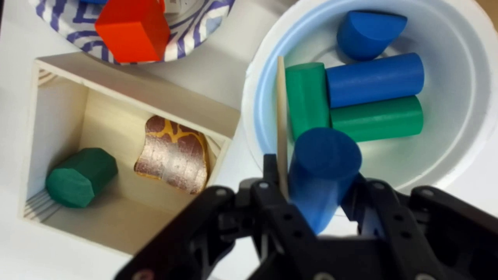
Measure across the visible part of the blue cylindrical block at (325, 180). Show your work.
True size ~ 3.0 cm
Opposite edges: (291, 160), (345, 193)
Size in the image = sqrt((345 - 291)**2 + (193 - 160)**2) = 63 px
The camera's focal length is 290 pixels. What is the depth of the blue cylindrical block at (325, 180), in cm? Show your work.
Distance = focal length * true size / size in the image = 290 * 3.0 / 63 = 13.8 cm
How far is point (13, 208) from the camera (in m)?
0.300
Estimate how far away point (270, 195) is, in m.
0.118
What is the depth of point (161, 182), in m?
0.278
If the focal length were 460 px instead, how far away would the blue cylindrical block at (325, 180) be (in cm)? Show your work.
Distance = focal length * true size / size in the image = 460 * 3.0 / 63 = 21.9 cm
